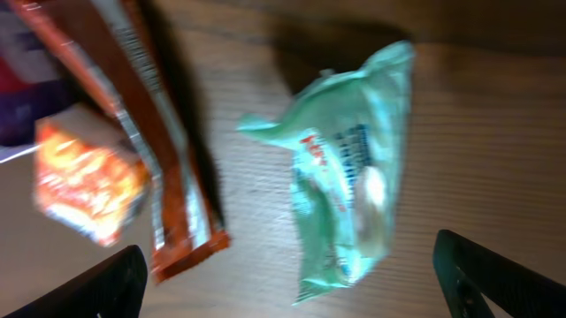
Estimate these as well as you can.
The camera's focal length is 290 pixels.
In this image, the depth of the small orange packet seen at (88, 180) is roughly 15 centimeters.
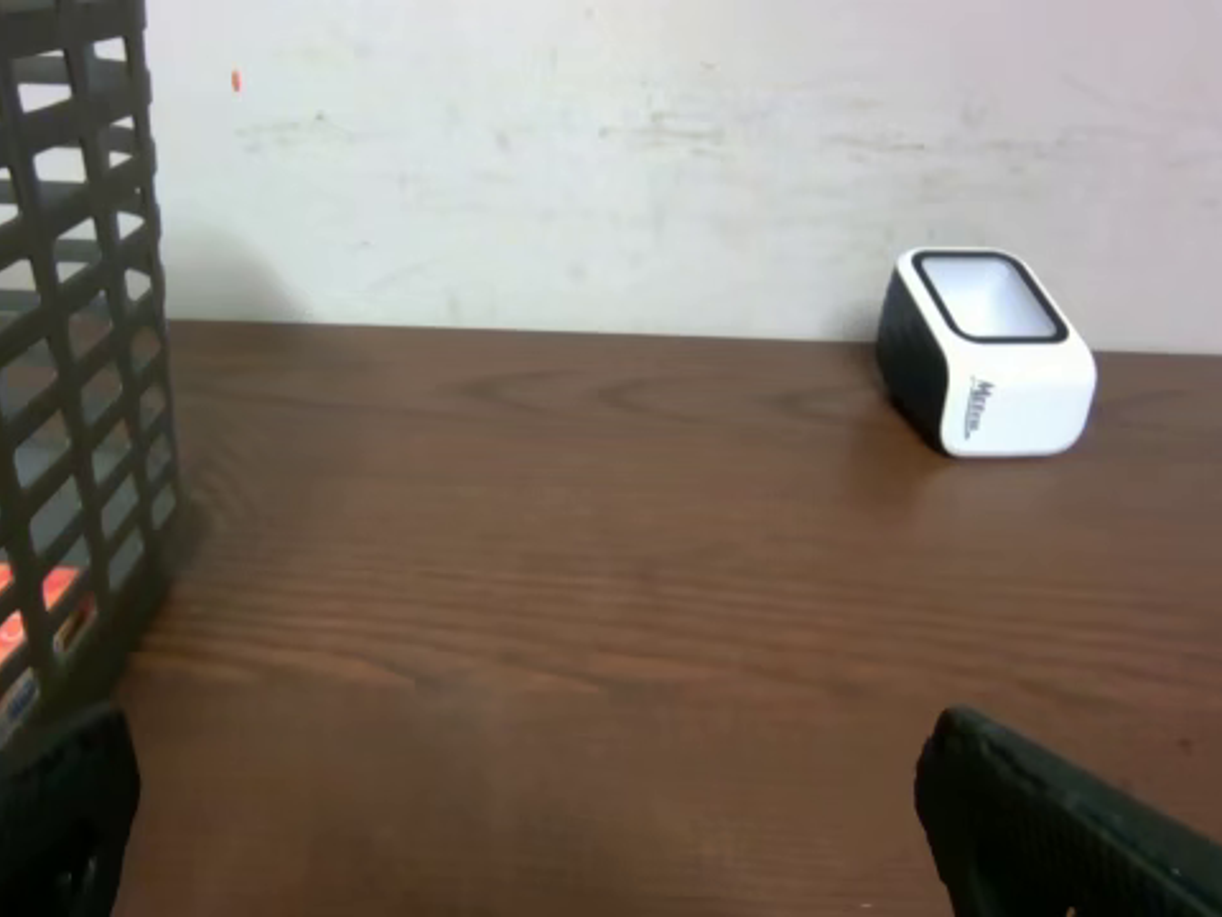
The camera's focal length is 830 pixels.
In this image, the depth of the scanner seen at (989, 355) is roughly 45 centimeters.
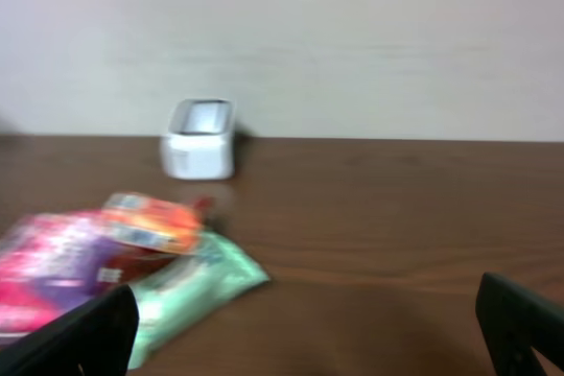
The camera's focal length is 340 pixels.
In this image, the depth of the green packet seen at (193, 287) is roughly 27 centimeters.
